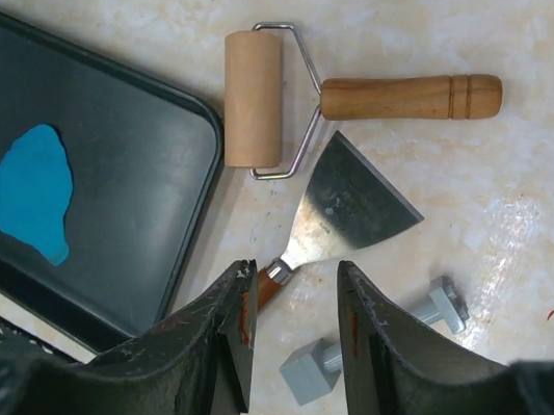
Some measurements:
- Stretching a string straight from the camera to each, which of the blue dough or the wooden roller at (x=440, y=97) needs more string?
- the blue dough
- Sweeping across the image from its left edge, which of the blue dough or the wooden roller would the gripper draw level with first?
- the blue dough
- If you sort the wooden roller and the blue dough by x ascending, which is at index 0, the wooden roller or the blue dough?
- the blue dough
